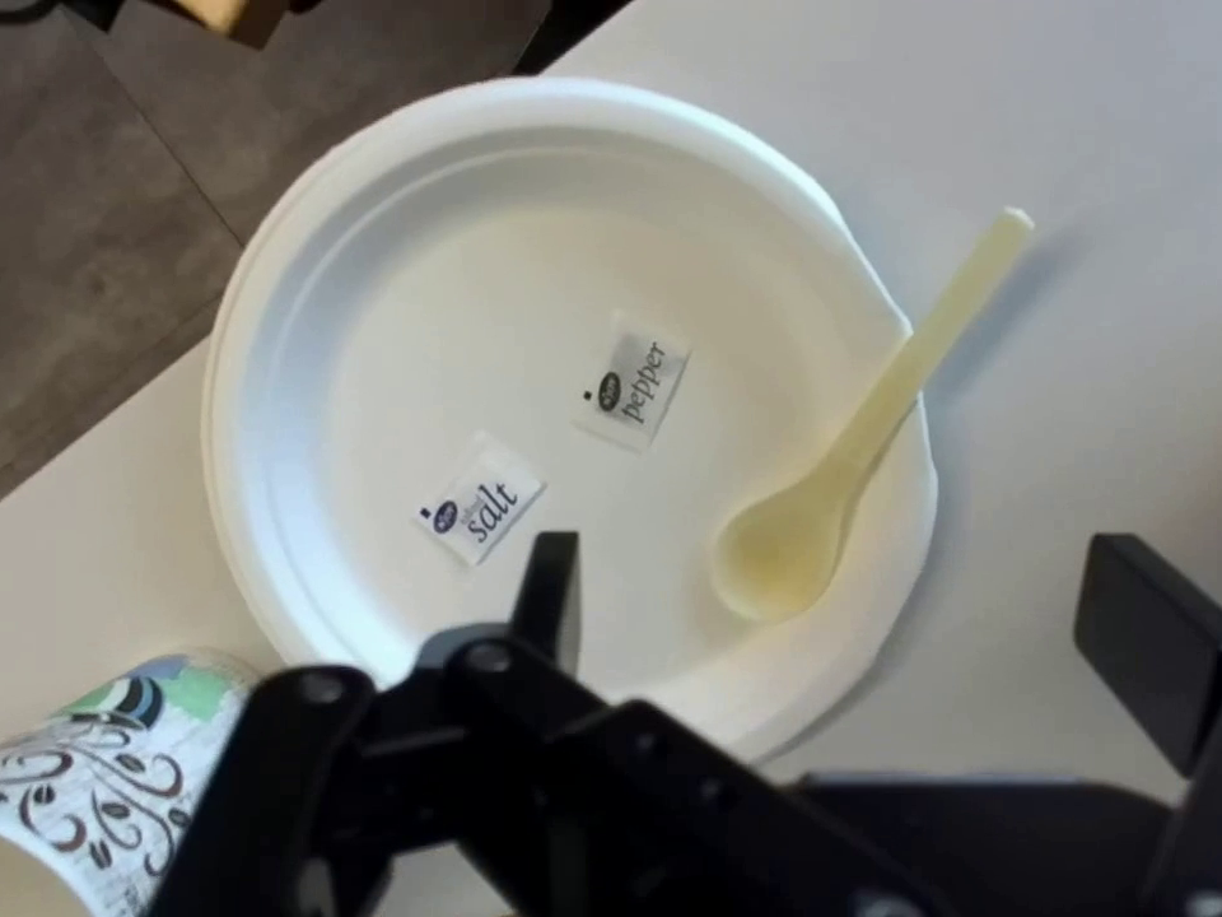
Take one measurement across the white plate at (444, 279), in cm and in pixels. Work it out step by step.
Actual span ≈ 21.9 cm
Edge pixels: (216, 327), (937, 474)
Span in the image = √((937 - 216)² + (474 - 327)²) = 736 px
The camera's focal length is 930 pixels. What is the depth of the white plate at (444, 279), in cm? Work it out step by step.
Distance from the camera = focal length × actual span / span in the image = 930 × 21.9 / 736 = 27.7 cm
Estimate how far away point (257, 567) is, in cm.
29.7
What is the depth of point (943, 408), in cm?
28.9
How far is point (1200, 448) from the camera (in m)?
0.286
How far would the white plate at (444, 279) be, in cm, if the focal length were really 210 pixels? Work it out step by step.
Distance from the camera = focal length × actual span / span in the image = 210 × 21.9 / 736 = 6.2 cm
